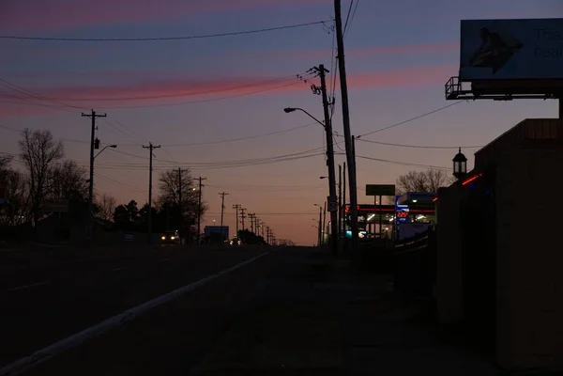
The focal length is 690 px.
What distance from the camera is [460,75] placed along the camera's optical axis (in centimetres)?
3434

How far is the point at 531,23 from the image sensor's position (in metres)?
34.4

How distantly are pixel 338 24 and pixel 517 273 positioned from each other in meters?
22.9

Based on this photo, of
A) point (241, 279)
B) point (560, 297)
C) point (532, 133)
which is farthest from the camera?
point (241, 279)

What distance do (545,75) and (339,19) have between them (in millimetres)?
11545

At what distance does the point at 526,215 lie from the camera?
302 inches

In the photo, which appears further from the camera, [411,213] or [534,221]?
[411,213]

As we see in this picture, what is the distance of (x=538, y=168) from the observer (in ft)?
25.1

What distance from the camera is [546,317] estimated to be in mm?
7531

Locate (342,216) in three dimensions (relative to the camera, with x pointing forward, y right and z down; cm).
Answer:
(7338, 653, 304)

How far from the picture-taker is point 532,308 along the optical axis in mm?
7539

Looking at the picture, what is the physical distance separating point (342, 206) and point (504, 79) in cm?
4002

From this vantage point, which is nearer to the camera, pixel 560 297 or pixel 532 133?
pixel 560 297

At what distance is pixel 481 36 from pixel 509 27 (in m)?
1.42

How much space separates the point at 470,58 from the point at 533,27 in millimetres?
3478

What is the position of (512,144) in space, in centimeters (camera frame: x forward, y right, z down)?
(1198, 401, -76)

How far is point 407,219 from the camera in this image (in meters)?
52.6

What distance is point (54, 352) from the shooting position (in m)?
9.44

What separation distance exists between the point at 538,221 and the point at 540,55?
2918 centimetres

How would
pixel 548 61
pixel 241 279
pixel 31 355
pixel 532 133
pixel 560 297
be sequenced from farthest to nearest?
pixel 548 61 → pixel 241 279 → pixel 532 133 → pixel 31 355 → pixel 560 297

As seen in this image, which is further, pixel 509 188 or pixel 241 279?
pixel 241 279

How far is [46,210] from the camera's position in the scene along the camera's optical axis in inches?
3000

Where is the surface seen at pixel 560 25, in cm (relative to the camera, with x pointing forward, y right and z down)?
(3394, 1372, -795)
